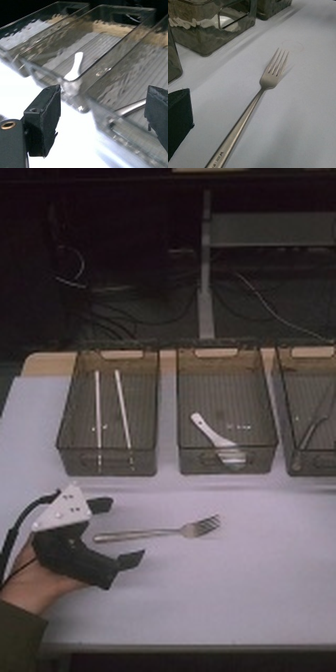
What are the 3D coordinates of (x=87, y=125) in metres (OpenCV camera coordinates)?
(0.005, 0.064, 0.237)

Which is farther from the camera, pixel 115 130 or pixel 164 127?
pixel 115 130

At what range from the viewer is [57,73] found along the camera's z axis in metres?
0.348

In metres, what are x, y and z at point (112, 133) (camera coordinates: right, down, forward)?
(0.037, 0.065, 0.198)

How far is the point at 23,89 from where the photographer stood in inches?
13.18

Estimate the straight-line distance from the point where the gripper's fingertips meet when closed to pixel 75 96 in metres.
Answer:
0.117

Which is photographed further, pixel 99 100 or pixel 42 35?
pixel 42 35

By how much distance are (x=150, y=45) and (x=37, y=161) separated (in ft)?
0.892

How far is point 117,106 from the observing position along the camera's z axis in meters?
0.250

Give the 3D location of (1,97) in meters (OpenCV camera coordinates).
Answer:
(-0.177, 0.028, 0.331)

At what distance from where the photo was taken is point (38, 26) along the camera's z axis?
1.626 ft

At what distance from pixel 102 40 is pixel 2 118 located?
0.298 metres

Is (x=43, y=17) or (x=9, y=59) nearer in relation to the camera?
(x=9, y=59)

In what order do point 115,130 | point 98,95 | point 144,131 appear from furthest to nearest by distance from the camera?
point 98,95, point 115,130, point 144,131

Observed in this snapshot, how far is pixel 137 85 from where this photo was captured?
10.67 inches

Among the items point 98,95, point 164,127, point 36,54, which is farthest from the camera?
point 36,54

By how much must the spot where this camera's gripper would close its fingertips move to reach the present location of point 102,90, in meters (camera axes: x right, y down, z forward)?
(0.014, 0.002, 0.095)

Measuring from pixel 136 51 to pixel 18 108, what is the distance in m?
0.240

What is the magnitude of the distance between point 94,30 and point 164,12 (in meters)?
1.380

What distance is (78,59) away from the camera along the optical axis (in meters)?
0.359

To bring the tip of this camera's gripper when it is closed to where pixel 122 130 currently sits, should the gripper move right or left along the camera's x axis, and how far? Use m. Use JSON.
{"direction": "right", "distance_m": 0.031}

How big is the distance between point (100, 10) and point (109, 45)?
3.98 inches

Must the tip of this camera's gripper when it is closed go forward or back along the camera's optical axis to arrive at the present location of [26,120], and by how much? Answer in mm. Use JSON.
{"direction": "back", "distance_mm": 44}

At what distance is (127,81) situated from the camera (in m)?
0.260

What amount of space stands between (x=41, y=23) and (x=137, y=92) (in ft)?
1.292

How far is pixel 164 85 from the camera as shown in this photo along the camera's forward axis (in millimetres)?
261

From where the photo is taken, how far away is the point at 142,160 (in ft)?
0.594
